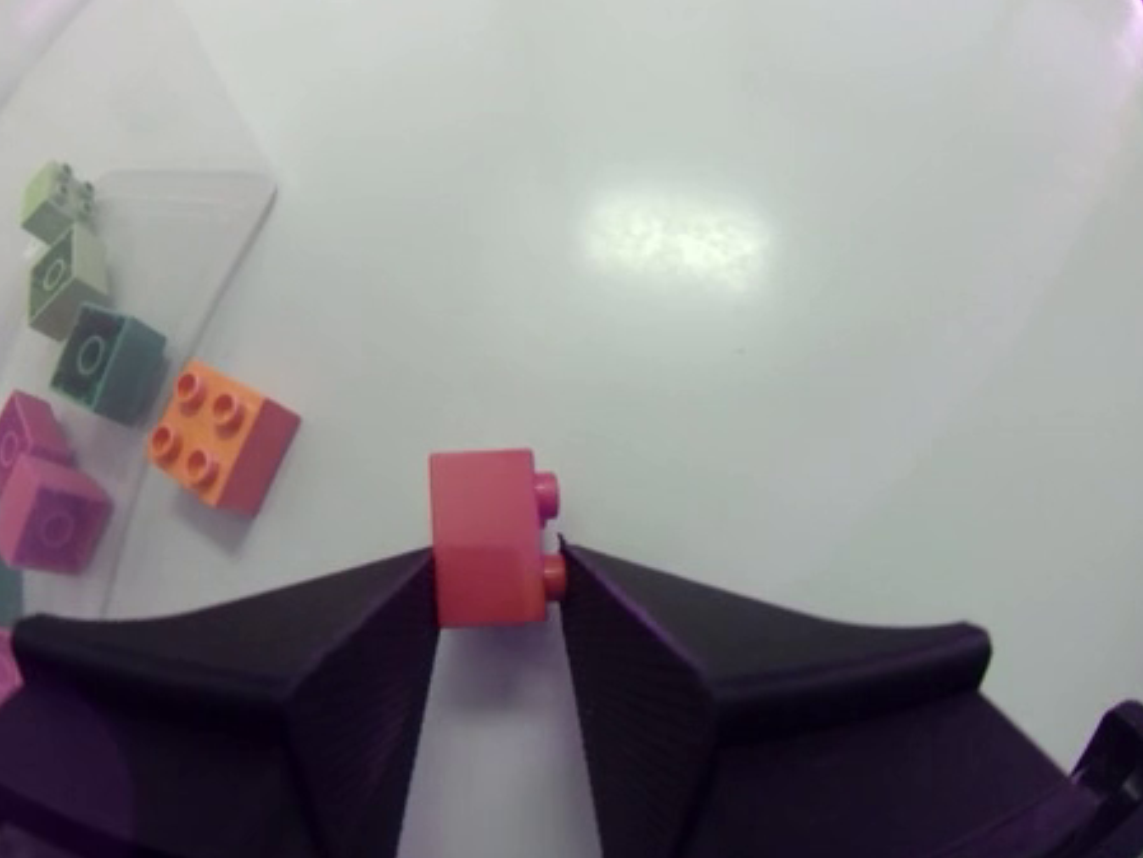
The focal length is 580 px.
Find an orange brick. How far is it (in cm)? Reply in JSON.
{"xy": [222, 434], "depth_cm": 13.6}
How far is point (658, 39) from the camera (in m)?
0.174
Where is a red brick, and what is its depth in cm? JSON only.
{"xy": [484, 530], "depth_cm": 9.7}
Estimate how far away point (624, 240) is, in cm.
15.1
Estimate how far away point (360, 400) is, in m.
0.151
